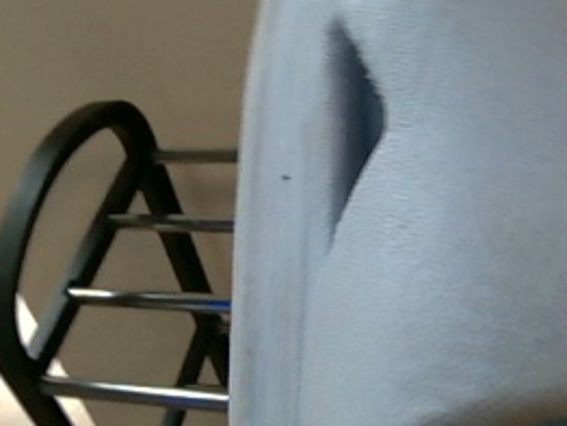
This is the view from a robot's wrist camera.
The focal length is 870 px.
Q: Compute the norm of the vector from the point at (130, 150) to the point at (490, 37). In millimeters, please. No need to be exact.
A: Somewhere around 421 mm.
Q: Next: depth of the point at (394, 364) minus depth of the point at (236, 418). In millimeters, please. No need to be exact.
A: Roughly -32 mm.
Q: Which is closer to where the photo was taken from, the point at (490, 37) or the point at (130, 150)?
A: The point at (490, 37) is in front.
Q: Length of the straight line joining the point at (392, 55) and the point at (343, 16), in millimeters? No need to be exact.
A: Around 12 mm, point to point.
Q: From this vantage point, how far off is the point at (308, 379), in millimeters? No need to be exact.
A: Close to 87 mm.
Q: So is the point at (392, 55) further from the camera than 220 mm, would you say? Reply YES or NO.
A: NO
